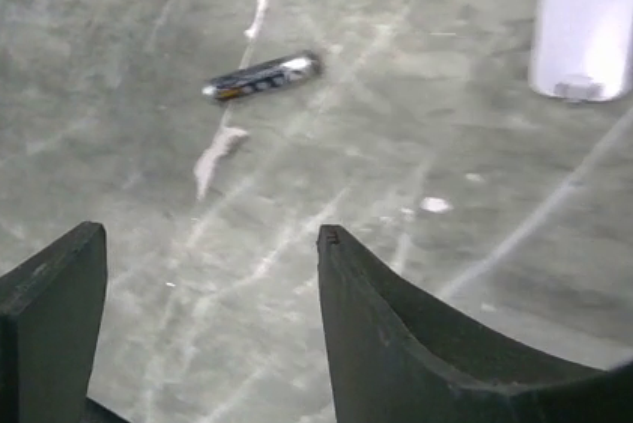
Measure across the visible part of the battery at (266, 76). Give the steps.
True size ≈ 4.5 cm
Edges: (205, 94), (321, 61)
Size in the image = √((321 − 205)² + (94 − 61)²) = 121 px
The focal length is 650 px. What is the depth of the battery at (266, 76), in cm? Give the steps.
Distance from the camera = focal length × true size ÷ size in the image = 650 × 4.5 ÷ 121 = 24.2 cm
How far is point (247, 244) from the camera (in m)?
0.25
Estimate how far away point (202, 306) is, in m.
0.26
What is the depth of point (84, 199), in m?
0.28
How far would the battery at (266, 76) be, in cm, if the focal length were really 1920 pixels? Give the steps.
Distance from the camera = focal length × true size ÷ size in the image = 1920 × 4.5 ÷ 121 = 71.4 cm
